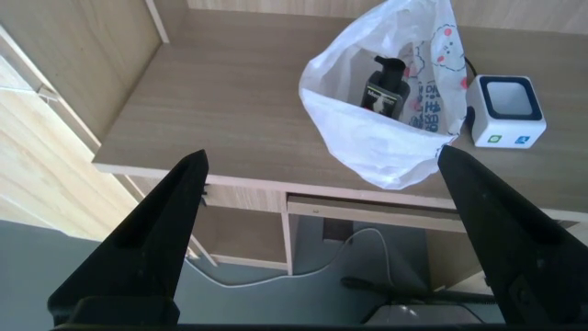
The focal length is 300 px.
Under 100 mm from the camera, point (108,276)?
Yes.
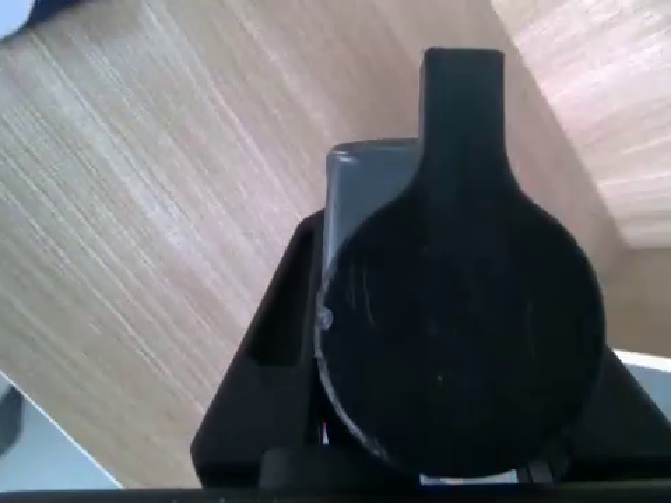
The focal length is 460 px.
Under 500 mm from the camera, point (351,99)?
Yes.
